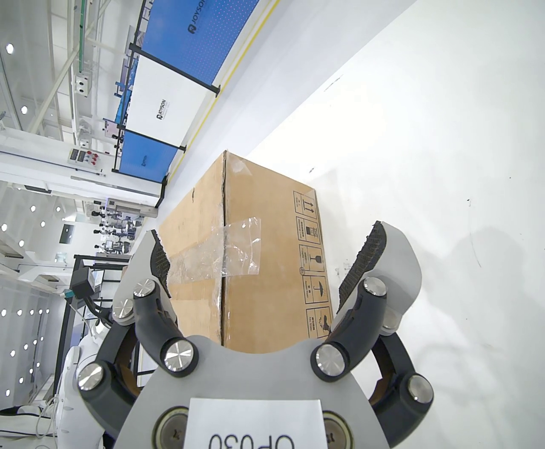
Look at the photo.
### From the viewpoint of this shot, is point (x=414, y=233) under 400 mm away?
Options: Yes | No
Yes

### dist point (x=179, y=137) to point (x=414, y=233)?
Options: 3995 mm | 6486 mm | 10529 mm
3995 mm

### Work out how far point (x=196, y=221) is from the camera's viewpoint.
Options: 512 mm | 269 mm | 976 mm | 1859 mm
269 mm

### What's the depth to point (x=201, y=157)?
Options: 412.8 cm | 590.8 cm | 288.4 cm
288.4 cm

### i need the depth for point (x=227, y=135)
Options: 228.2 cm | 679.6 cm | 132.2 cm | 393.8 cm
228.2 cm

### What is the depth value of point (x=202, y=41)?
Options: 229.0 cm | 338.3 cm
229.0 cm

